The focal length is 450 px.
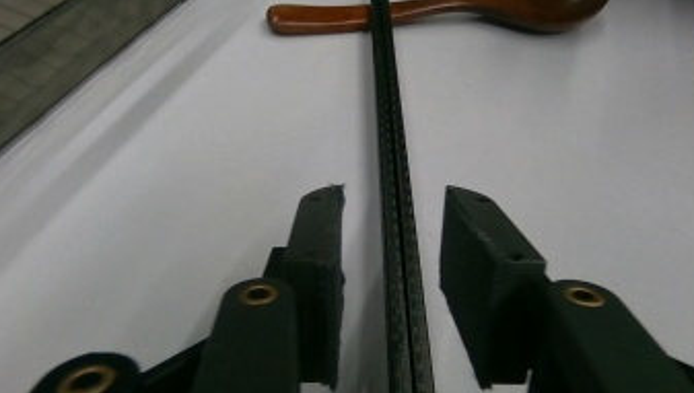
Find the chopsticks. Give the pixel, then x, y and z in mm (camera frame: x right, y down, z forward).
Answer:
[392, 155], at (17, -15, 167)

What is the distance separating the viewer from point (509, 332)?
0.239 ft

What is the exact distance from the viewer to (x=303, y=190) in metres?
0.16

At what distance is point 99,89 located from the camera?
6.87 inches

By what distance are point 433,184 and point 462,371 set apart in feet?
0.22

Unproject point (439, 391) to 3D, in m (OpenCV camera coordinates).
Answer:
(0.026, 0.055, 0.126)

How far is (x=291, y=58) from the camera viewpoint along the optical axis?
0.653 feet

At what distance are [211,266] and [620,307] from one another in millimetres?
111

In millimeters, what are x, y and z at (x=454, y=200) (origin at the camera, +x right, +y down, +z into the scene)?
(22, 1, 91)

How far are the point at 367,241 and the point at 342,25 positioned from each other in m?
0.11

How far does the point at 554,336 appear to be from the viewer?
6.4cm

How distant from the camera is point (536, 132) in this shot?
7.56 inches

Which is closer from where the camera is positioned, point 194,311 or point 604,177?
point 194,311

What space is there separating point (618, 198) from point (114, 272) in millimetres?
185

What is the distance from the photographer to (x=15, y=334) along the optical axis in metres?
0.12

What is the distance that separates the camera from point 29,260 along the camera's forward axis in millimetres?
133

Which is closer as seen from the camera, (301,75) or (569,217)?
(569,217)

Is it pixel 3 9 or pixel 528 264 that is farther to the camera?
pixel 3 9
